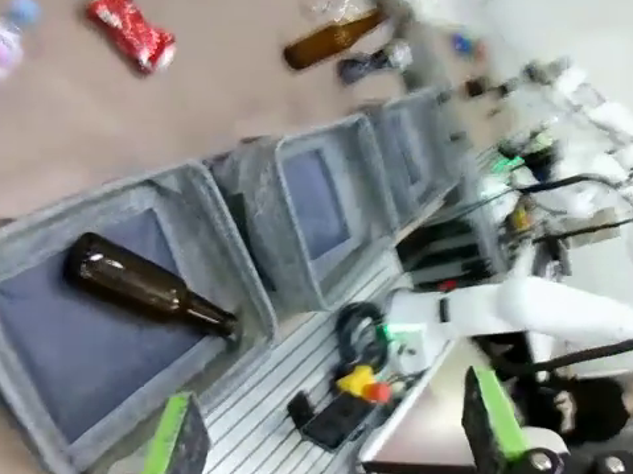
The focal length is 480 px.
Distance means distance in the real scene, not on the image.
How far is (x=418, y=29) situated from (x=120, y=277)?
66.81 inches

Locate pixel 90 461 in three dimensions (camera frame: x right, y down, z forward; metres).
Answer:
(-0.210, 0.205, 0.375)

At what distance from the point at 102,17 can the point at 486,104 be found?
215.3 cm

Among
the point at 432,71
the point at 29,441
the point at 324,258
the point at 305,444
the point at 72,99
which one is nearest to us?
the point at 29,441

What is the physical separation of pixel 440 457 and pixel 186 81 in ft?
3.143

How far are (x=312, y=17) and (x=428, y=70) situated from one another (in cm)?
103.3

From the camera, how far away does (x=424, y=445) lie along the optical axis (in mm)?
1011

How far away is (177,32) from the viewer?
1.952 feet

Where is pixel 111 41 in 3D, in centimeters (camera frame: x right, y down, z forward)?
(-24.1, -23.6, 50.4)

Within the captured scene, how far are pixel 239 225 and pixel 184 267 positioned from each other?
0.291 feet

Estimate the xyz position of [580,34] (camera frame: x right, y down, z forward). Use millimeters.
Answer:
(1808, -1417, 2758)

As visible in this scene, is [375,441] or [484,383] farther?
[375,441]

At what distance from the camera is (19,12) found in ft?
1.215

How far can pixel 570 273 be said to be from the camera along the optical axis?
124.56 inches

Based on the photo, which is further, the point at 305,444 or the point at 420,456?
the point at 420,456

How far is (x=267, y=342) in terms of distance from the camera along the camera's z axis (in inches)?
19.94

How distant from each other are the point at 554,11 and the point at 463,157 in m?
1.820

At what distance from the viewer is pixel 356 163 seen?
2.598 feet

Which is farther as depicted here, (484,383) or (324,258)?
(324,258)

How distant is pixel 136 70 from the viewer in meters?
0.528

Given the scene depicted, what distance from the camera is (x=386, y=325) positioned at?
1.071m

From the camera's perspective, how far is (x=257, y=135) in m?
0.683

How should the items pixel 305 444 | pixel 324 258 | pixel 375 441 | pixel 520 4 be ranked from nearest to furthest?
pixel 324 258 → pixel 305 444 → pixel 375 441 → pixel 520 4
